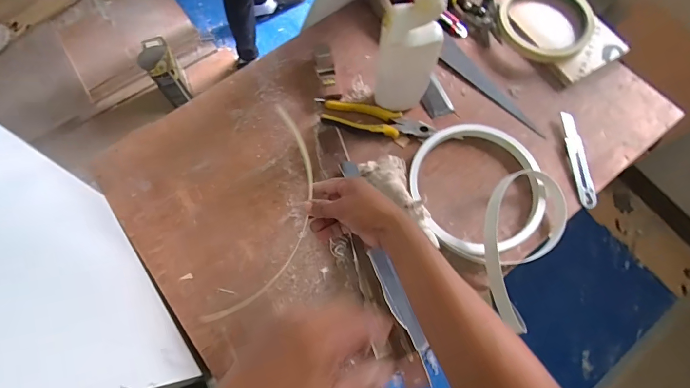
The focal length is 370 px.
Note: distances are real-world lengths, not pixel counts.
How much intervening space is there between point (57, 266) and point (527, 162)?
0.715 m

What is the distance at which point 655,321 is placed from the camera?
1284mm

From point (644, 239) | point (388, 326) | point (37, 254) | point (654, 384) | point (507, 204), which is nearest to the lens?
point (37, 254)

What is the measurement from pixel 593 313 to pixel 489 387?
1.255m

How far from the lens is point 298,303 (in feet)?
1.944

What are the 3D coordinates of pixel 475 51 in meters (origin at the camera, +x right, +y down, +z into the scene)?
(0.264, -0.286, 0.751)

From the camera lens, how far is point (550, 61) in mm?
737

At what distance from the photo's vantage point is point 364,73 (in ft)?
2.419

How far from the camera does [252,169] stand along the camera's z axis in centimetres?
67.5

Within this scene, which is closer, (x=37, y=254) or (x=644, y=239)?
(x=37, y=254)

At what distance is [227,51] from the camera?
1.697 metres

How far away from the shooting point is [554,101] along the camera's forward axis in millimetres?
718

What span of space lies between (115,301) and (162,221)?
0.170 meters

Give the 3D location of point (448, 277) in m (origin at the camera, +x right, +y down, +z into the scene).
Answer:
(0.109, 0.088, 0.393)

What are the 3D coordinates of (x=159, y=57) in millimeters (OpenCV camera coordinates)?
(-676, -497, 1358)

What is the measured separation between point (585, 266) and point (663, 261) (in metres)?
0.293

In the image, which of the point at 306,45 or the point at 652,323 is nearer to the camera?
the point at 306,45

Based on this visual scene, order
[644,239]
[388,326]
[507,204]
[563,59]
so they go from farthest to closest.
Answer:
[644,239]
[563,59]
[507,204]
[388,326]

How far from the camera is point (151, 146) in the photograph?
2.239 feet

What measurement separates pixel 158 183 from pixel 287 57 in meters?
0.349

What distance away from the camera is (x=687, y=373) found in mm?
1118

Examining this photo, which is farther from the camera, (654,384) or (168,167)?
(654,384)

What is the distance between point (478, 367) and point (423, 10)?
431 mm
